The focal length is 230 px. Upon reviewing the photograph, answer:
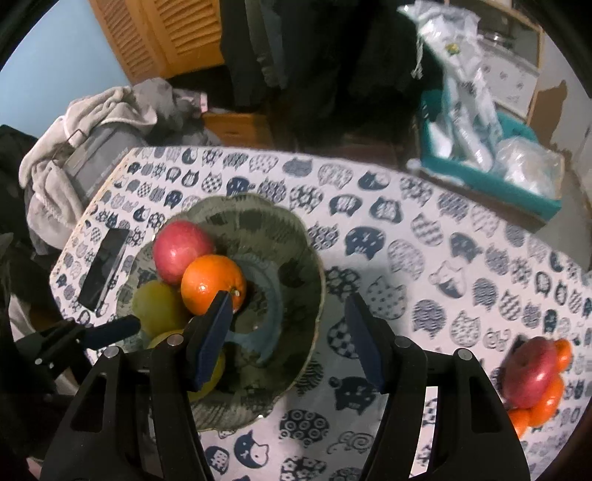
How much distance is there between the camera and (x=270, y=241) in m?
0.262

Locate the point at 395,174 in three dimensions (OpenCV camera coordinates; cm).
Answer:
(12.9, -7.7, 24.1)

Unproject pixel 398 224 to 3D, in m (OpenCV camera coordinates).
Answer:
(0.114, -0.015, 0.213)

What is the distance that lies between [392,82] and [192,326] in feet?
1.691

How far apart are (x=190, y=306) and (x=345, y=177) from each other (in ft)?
0.742

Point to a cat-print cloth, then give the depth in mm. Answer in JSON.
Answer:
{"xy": [425, 229], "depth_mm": 210}

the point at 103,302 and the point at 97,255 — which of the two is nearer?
the point at 103,302

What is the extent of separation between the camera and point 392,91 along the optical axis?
368mm

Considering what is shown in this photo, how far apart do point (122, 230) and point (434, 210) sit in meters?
0.472

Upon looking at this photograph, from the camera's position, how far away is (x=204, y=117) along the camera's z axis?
0.779 metres

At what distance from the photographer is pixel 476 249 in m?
0.191

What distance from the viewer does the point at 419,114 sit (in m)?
0.362

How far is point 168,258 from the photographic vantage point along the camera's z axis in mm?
210

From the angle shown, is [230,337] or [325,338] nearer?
[325,338]

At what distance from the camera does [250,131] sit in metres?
0.737

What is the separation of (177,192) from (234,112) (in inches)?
21.78

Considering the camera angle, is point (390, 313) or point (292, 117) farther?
point (292, 117)

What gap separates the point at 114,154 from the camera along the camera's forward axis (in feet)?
1.384
